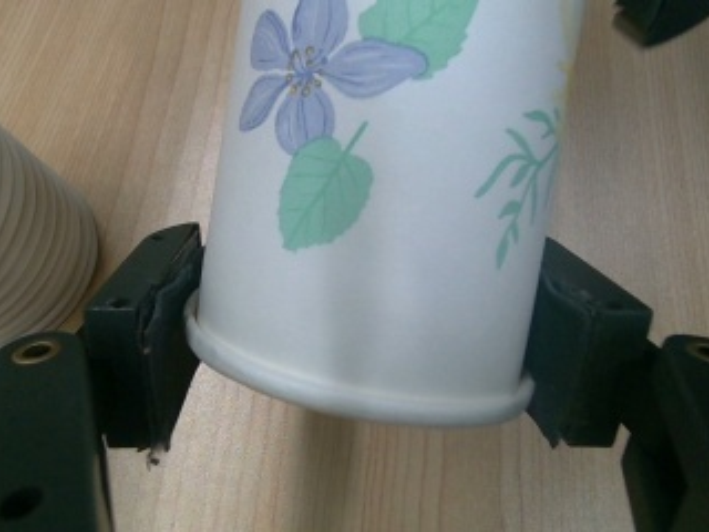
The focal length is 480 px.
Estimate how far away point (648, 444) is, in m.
0.062
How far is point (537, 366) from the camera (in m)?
0.071
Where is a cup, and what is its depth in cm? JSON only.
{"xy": [375, 200], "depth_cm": 5.2}
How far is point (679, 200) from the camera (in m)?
0.170
